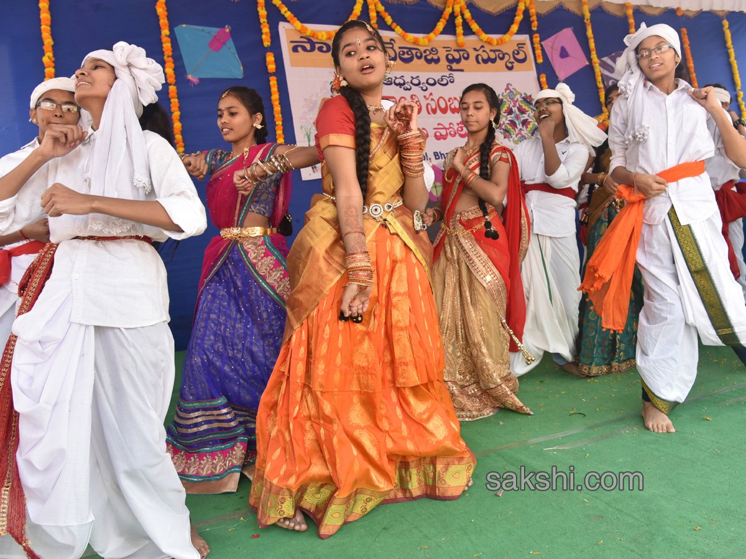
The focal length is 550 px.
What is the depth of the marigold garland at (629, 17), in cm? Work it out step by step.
Endpoints: (628, 2), (632, 33)
Physical size ~ 34.2 cm
Apparent size = sqrt((632 - 628)**2 + (33 - 2)**2) = 31 px
Distance from the camera = focal length * physical size / apparent size = 550 * 34.2 / 31 = 606.8 cm
